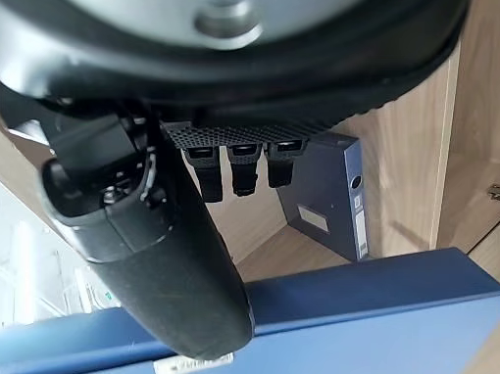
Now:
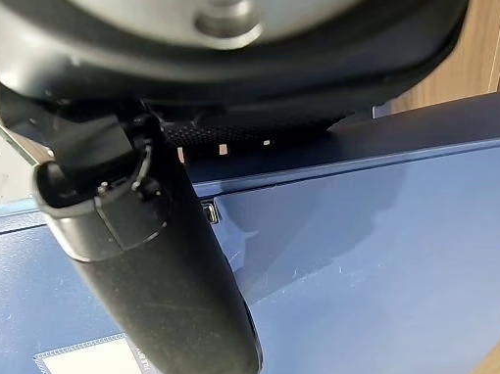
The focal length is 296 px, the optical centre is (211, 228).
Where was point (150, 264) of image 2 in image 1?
moved
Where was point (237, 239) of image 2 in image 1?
hidden
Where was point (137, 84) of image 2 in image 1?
on the gripper
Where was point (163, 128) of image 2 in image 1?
on the gripper
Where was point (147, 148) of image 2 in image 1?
on the gripper
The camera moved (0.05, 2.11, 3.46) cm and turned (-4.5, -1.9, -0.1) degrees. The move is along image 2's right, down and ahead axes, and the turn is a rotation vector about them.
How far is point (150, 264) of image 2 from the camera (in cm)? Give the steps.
Match in image 1: it moved, so can't triangulate
Estimated depth: about 6.3 cm
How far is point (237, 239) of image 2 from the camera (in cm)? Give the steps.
Match in image 1: hidden, so can't triangulate
Estimated depth: about 10.6 cm
